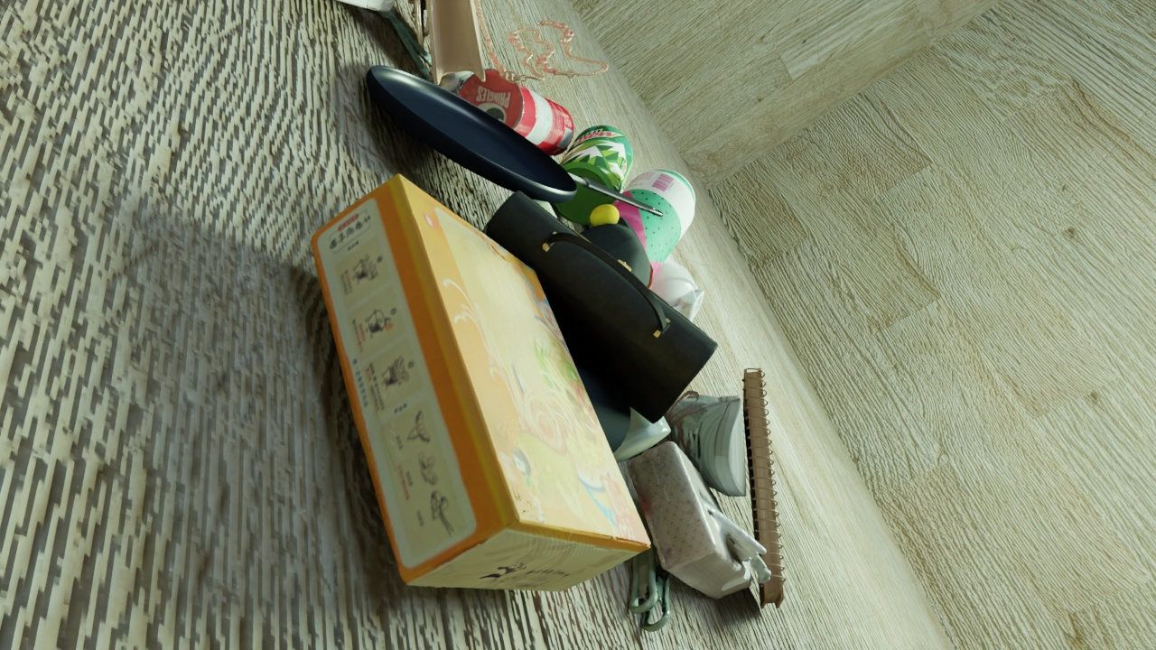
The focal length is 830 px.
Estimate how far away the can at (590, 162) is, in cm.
104.4
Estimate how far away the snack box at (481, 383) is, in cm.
44.2
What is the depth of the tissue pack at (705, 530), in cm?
68.0
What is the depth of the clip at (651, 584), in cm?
59.9
